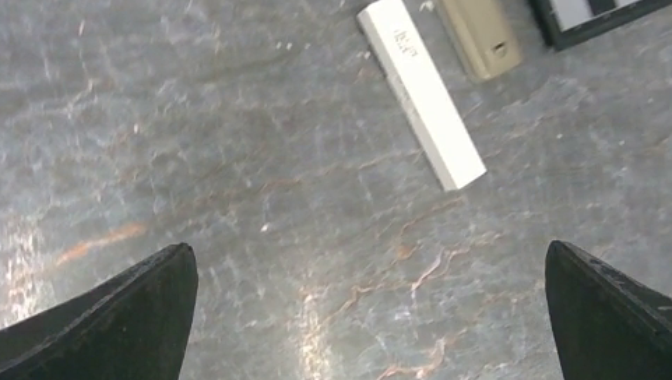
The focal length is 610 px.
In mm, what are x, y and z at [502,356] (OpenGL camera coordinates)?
(134, -134, -479)

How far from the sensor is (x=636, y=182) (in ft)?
1.772

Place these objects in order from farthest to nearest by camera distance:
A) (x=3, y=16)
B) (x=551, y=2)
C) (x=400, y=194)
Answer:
1. (x=551, y=2)
2. (x=400, y=194)
3. (x=3, y=16)

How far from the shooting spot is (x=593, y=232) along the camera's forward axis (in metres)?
0.518

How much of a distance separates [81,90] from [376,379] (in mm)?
282

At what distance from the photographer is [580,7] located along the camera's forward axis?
506 millimetres

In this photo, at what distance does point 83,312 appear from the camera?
0.102 m

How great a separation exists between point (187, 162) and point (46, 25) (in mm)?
120

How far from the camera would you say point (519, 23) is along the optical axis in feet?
1.667

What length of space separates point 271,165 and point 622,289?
0.339 metres

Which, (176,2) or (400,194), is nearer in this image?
(176,2)

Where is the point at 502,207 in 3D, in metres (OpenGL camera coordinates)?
(0.137, -0.014, -0.489)

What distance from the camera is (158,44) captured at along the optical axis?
16.10 inches

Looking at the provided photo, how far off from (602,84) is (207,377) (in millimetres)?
416

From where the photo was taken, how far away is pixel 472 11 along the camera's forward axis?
1.533 ft

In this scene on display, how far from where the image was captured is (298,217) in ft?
1.417

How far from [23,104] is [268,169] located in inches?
6.18

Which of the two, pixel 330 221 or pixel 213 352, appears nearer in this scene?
pixel 213 352

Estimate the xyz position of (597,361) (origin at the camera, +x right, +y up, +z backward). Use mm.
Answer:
(50, -33, -112)

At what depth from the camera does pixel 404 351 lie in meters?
0.451

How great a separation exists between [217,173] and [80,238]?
0.306 feet

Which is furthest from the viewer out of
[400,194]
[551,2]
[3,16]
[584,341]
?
[551,2]
